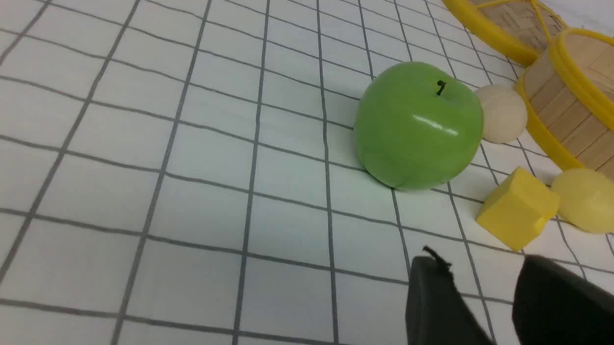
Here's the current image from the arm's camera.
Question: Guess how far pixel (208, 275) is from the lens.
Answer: Approx. 197 mm

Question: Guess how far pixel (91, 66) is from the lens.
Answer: Approx. 252 mm

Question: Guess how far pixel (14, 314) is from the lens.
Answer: Approx. 159 mm

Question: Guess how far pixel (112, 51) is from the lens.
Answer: Approx. 265 mm

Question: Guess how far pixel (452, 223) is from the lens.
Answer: Approx. 288 mm

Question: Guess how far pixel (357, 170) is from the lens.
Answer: Approx. 283 mm

